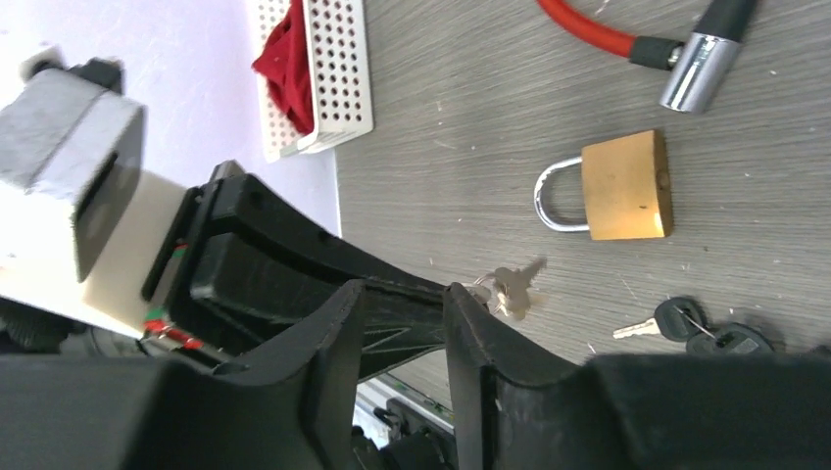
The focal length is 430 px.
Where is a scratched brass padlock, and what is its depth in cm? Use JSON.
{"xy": [624, 171], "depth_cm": 27.0}
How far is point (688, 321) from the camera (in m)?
0.258
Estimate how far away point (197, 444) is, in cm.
4.1
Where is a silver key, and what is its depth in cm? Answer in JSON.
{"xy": [645, 328], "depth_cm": 28.6}
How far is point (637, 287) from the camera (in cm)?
28.9
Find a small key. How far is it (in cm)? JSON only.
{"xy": [670, 323], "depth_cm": 26.7}
